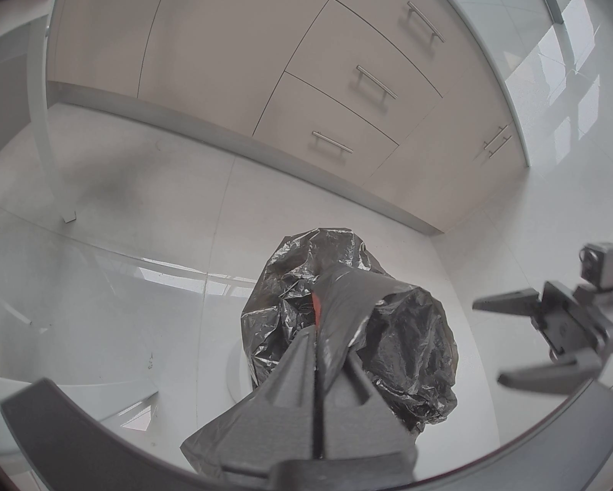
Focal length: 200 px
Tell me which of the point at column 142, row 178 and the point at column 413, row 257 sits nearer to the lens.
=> point at column 142, row 178
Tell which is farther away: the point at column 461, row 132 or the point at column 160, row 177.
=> point at column 461, row 132
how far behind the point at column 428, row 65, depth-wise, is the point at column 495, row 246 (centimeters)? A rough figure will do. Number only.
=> 46
